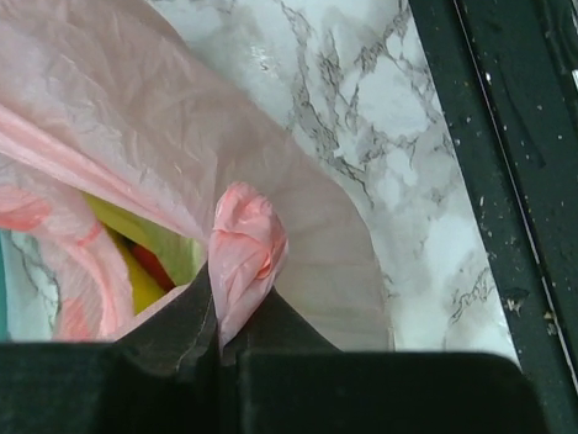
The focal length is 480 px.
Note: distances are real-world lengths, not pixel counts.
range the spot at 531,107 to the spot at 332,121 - 12.7 cm
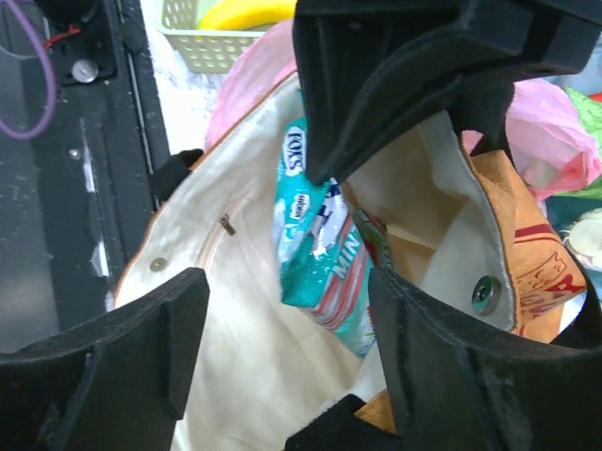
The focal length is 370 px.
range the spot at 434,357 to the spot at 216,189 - 24.0 cm
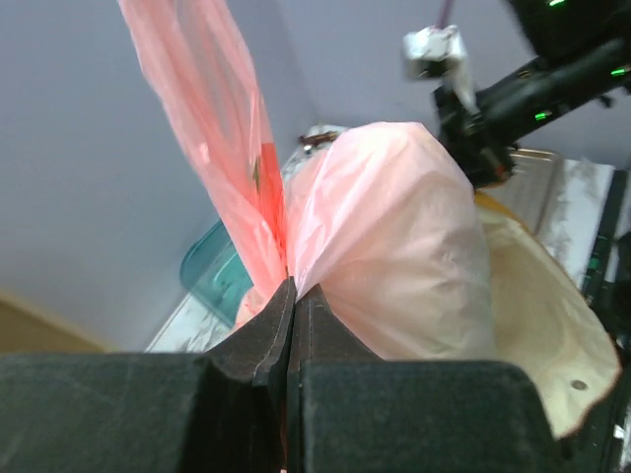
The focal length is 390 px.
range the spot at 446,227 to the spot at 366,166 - 4.6 cm
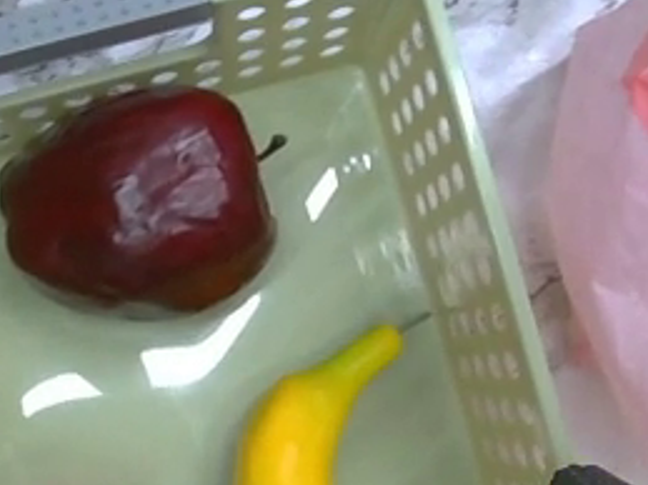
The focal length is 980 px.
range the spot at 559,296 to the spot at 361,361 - 8.2 cm
